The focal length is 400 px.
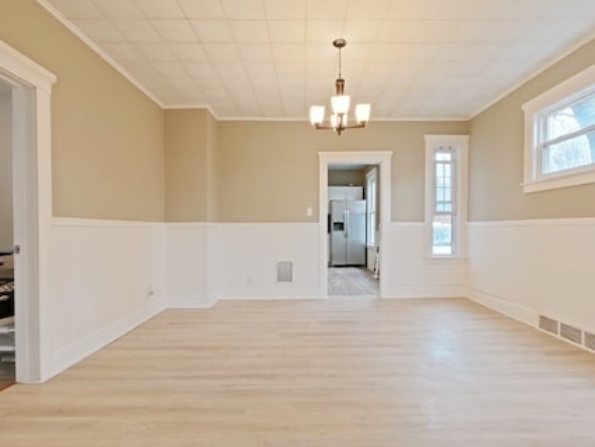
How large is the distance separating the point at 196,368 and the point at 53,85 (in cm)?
230

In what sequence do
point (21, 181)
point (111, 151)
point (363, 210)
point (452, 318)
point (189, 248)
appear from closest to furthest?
point (21, 181), point (111, 151), point (452, 318), point (189, 248), point (363, 210)

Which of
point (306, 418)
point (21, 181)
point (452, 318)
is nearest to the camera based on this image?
point (306, 418)

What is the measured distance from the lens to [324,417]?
220 centimetres

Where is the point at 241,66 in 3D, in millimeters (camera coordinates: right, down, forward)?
(-545, -1534, 3947)

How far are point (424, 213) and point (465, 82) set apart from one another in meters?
2.04

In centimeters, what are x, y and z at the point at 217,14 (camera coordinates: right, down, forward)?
(-58, -153, 298)

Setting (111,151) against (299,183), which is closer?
(111,151)

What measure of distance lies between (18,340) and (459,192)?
5.41m

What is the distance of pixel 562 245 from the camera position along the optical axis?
3.66 m

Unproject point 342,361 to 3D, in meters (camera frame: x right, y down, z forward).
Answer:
(0.36, 1.07, 3.09)

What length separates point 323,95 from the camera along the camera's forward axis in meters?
4.81

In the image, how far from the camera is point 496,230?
16.2 feet

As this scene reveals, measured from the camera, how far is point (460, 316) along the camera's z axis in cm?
457

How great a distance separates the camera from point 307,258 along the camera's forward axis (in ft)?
19.4

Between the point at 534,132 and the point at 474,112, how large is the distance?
144 centimetres

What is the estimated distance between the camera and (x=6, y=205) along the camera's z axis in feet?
16.5

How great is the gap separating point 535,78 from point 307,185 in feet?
10.1

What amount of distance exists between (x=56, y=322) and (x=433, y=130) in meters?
5.19

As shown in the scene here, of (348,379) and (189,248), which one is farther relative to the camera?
(189,248)

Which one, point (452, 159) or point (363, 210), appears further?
point (363, 210)

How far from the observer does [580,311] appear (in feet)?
11.2

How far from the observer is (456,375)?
278 cm
